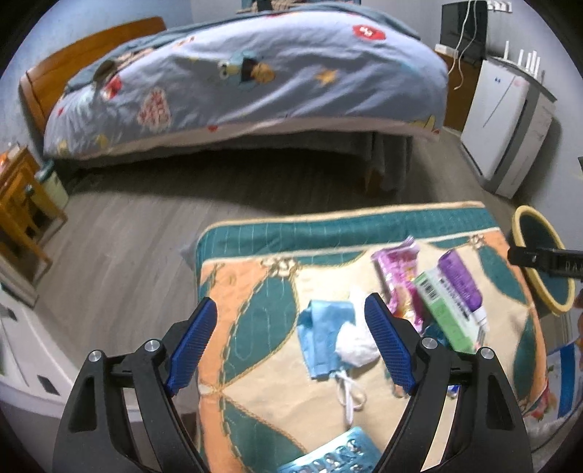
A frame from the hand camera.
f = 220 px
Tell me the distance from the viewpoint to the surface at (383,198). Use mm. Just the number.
673
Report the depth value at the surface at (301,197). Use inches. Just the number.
26.9
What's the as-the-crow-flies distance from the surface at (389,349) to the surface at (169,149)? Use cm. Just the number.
82.9
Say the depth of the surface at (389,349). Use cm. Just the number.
8.1
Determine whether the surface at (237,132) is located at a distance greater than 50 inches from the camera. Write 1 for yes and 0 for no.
0
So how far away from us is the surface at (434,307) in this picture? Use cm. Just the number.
19.1
